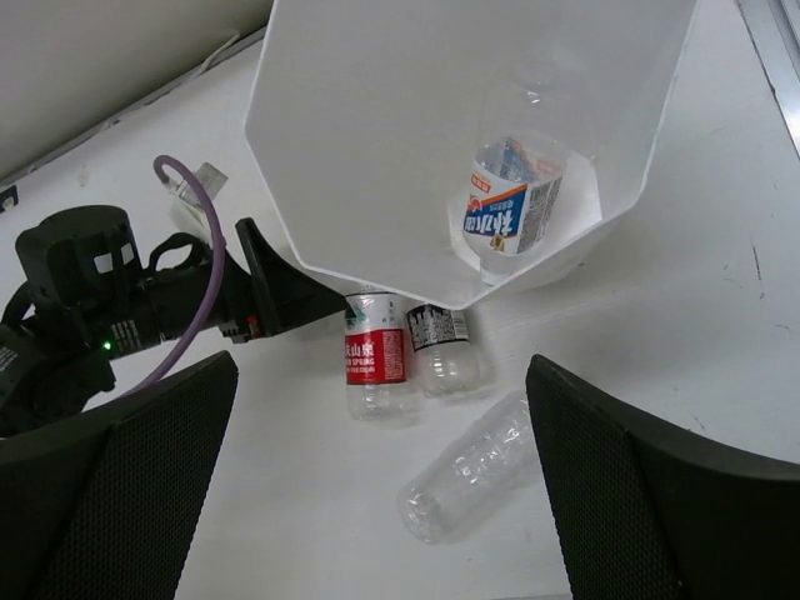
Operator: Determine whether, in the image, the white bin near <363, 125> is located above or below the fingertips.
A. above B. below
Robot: A
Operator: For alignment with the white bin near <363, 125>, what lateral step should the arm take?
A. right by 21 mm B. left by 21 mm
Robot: B
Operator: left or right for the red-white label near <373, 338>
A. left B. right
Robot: A
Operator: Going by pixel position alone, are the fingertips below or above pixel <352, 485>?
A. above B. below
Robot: A
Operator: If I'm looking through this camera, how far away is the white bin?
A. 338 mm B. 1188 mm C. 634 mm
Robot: A
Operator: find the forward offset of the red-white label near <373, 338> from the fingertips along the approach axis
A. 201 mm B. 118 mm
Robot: A
